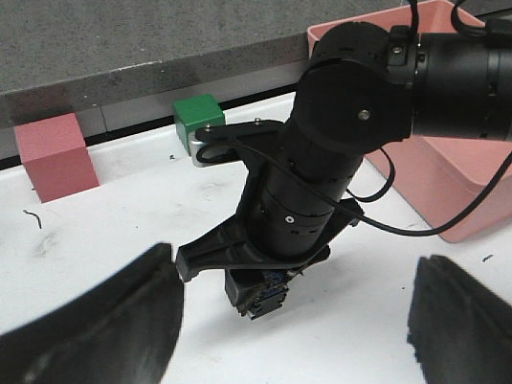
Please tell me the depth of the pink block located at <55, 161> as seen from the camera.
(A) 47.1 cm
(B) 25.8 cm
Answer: A
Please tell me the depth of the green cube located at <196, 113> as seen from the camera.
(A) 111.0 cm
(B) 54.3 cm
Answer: B
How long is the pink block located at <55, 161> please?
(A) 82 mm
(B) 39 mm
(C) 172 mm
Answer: A
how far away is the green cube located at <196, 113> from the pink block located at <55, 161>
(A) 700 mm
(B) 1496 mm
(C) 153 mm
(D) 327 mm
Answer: C
